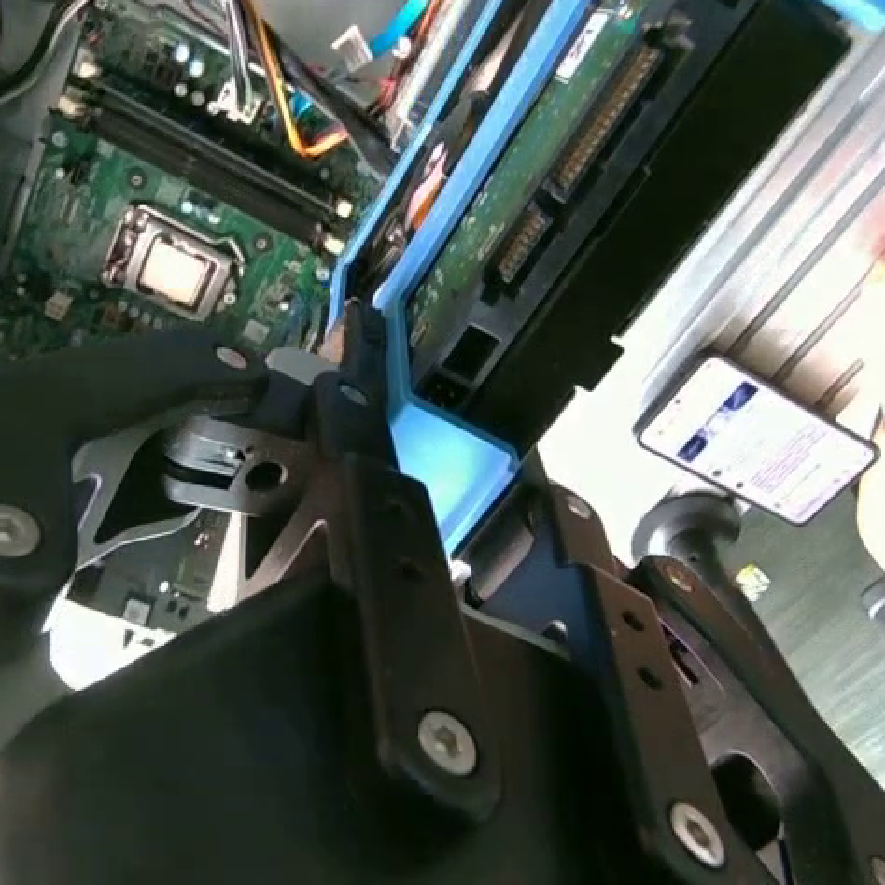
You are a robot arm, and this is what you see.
Input: How far back from the lens is the phone? Answer in inches.
Output: Approx. 19.2 inches
Input: will need to grip the phone, how wide is it
Answer in inches.
Output: Approx. 3.0 inches
